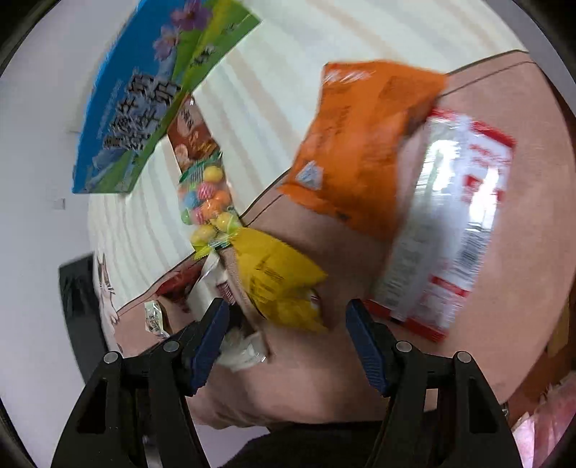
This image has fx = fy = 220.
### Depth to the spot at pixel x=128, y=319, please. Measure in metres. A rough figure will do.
0.35

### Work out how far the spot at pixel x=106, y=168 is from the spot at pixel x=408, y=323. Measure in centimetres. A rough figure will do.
38

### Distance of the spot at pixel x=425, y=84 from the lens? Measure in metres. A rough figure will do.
0.08

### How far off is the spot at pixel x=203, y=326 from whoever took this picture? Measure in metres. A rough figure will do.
0.09

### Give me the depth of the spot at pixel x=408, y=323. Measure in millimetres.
123

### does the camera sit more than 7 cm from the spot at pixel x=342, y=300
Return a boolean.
true

